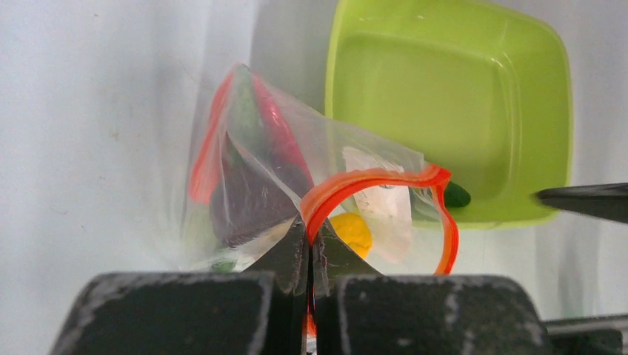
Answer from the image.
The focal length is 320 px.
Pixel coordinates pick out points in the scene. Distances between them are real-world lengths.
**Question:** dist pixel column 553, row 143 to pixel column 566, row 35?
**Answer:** about 24.7cm

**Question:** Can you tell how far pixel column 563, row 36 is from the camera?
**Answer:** about 55.2cm

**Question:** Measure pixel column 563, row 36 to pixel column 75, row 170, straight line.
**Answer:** about 75.7cm

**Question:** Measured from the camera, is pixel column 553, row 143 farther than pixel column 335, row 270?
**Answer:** yes

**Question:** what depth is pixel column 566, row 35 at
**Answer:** about 55.5cm

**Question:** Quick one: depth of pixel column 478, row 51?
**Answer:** about 48.9cm

